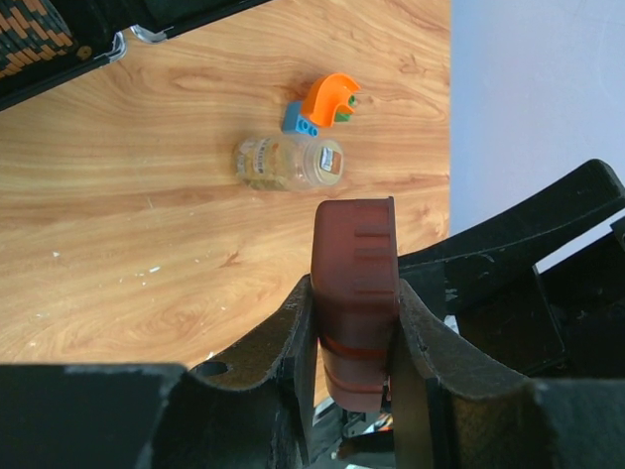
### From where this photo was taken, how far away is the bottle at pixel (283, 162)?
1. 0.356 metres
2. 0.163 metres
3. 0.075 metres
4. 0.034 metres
1

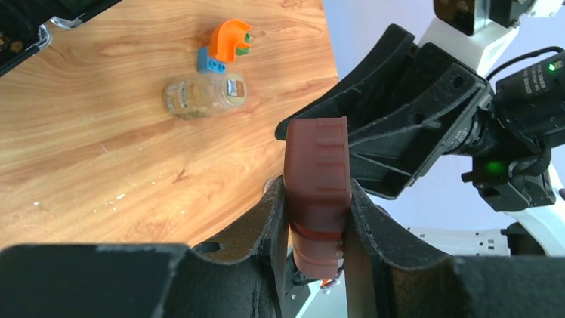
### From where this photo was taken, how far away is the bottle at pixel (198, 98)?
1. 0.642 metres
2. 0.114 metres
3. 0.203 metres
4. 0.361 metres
4

